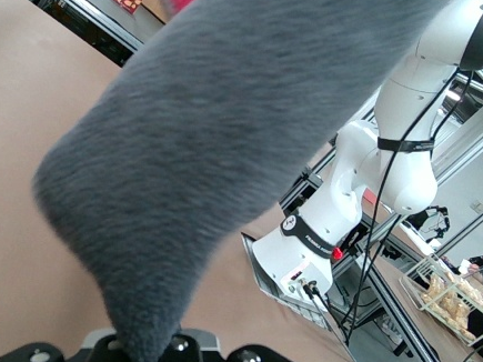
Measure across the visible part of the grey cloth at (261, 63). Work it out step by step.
Actual size ≈ 4.5 cm
Opposite edges: (189, 4), (338, 126)
Apparent size = √((338 − 189)² + (126 − 4)²) = 193 px
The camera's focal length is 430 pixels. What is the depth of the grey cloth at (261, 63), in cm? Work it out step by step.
Distance = focal length × actual size / apparent size = 430 × 4.5 / 193 = 10.0 cm
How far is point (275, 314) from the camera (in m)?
0.87
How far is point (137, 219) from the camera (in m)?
0.10
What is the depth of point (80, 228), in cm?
10.1
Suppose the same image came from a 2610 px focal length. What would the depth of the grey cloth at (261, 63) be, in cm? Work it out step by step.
Distance = focal length × actual size / apparent size = 2610 × 4.5 / 193 = 60.9 cm
